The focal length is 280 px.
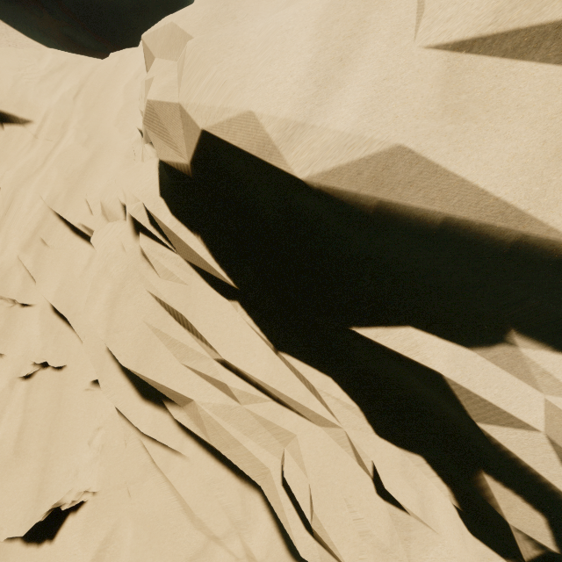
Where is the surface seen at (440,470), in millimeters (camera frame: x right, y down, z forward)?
(2282, 2710, 4023)

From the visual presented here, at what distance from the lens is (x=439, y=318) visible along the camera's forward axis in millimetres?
2971

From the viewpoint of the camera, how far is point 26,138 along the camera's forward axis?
37.1 feet

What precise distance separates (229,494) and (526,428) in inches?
217

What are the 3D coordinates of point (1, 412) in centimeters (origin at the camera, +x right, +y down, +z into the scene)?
(-718, 337, 721)

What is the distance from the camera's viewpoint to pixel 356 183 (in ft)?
7.72

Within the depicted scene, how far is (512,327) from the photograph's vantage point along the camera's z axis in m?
2.61

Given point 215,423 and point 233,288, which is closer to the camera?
point 233,288

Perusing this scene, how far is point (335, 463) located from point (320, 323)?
239 centimetres

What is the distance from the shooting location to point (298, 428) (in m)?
4.63

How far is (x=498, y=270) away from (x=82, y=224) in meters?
9.50

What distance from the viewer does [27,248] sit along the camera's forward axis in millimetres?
8711

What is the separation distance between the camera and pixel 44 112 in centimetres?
1135

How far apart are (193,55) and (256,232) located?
217 centimetres

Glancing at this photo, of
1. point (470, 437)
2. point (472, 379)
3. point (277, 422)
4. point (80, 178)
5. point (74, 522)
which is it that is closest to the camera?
point (472, 379)

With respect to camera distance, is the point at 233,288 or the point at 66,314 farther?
the point at 66,314

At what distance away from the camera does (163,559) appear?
20.5 ft

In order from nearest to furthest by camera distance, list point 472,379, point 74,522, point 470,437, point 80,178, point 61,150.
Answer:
1. point 472,379
2. point 470,437
3. point 74,522
4. point 80,178
5. point 61,150

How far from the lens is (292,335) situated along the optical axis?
449cm

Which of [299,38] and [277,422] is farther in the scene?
[277,422]

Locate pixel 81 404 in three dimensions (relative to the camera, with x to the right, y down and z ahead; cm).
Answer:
(-537, 332, 755)

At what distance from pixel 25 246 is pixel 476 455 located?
1204 centimetres

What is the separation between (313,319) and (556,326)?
244 cm
